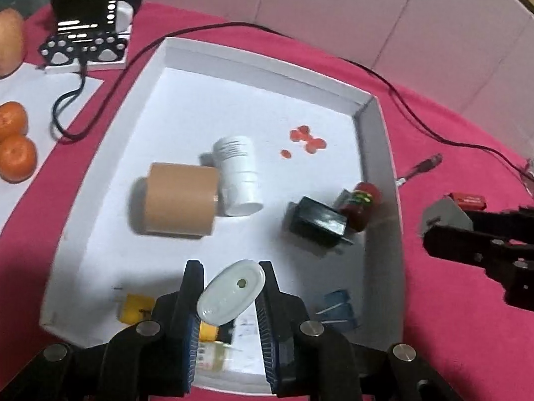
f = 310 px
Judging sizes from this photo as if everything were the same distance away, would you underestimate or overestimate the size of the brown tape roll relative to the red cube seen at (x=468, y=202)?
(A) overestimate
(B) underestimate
A
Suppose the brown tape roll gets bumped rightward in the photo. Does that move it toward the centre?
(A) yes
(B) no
A
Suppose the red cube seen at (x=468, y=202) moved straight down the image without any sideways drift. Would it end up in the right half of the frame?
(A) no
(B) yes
B
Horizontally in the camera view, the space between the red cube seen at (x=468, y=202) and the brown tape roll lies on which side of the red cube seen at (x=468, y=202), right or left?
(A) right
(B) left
B
